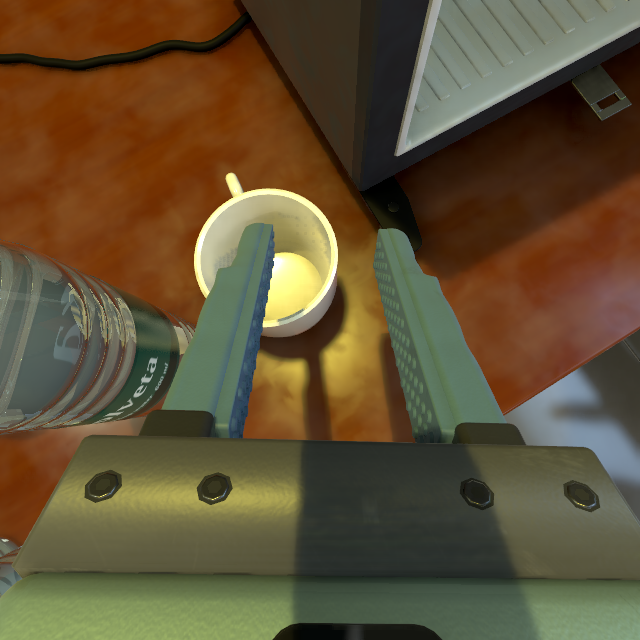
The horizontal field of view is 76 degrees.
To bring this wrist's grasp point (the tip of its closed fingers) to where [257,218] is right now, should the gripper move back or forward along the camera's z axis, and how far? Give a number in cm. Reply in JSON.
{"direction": "forward", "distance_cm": 9.4}

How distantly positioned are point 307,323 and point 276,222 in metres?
0.073

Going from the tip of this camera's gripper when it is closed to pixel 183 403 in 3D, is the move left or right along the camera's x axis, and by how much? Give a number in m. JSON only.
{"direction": "left", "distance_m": 0.029}

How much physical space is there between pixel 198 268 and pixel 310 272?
0.318 feet

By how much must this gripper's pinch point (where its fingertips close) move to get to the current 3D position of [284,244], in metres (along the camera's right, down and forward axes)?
(-0.028, -0.025, 0.132)

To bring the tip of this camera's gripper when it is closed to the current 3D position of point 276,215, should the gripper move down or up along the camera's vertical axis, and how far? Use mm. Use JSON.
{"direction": "up", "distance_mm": 36}

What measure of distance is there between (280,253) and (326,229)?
8.5cm

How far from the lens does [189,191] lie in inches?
12.77

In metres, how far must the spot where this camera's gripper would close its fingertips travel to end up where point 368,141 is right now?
0.102

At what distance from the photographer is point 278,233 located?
284 mm

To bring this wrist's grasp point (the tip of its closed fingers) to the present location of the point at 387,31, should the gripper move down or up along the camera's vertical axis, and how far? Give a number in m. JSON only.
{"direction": "up", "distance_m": 0.085}

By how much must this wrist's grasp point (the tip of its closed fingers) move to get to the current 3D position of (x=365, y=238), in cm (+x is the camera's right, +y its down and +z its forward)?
(3.3, -3.2, 14.5)

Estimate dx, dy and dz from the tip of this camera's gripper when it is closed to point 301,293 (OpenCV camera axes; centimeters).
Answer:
(-1.6, 1.1, 13.4)

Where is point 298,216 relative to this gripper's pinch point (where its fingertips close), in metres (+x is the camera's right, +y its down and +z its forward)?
(-0.015, -0.034, 0.086)

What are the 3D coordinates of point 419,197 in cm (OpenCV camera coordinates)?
(7.7, -9.4, 31.4)

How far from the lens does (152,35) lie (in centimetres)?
35.2

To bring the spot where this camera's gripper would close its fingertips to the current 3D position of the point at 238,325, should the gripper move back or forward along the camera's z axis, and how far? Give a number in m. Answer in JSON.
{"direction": "back", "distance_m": 0.061}

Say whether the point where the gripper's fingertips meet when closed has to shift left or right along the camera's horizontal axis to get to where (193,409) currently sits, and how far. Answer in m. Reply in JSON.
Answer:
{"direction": "left", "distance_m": 0.027}

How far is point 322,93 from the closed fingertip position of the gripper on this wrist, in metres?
0.144

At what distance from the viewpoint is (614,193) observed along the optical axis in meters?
0.307
